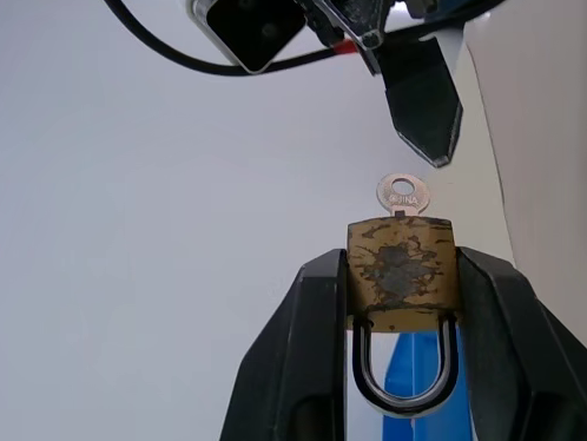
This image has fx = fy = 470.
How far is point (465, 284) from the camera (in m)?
0.093
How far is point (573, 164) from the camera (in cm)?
32.2
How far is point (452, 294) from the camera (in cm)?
9.3
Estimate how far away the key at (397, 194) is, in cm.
11.8
